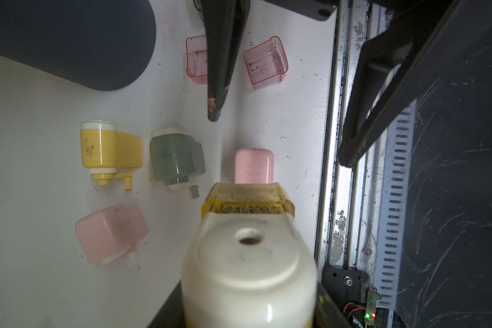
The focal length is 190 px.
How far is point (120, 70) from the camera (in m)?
0.302
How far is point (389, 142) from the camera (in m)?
0.304
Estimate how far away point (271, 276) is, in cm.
5.6
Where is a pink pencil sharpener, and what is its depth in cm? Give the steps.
Position in the image: (110, 230)
Edges: (102, 209), (123, 256)
Apparent span = √((123 − 102)² + (256 − 209)²) = 51 px
True span ≈ 7.2 cm
Depth = focal length × true span ÷ apparent span = 190 × 7.2 ÷ 51 = 26.8 cm
